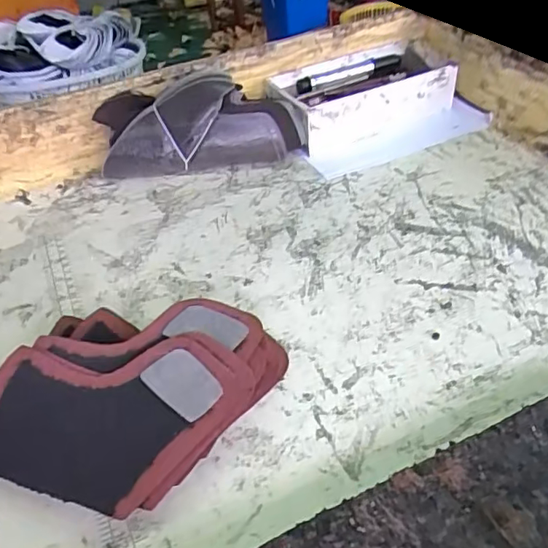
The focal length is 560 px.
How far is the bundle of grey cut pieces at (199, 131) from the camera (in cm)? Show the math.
Opposite edges: (102, 170), (304, 144)
Actual size ≈ 20.7 cm
Apparent size = √((304 - 102)² + (170 - 144)²) = 204 px
Depth = focal length × actual size / apparent size = 560 × 20.7 / 204 = 56.8 cm
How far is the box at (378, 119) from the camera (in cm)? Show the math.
Opposite edges: (310, 164), (490, 112)
Actual size ≈ 20.3 cm
Apparent size = √((490 - 310)² + (164 - 112)²) = 187 px
Depth = focal length × actual size / apparent size = 560 × 20.3 / 187 = 60.8 cm
